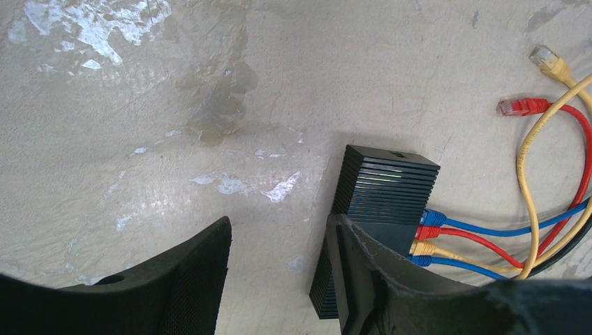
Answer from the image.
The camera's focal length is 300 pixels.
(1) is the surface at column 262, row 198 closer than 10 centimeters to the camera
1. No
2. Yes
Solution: 1
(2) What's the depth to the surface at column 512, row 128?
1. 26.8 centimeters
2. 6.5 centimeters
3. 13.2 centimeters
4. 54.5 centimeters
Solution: 1
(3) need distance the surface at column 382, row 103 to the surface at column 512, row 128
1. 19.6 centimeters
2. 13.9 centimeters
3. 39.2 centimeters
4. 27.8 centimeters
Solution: 2
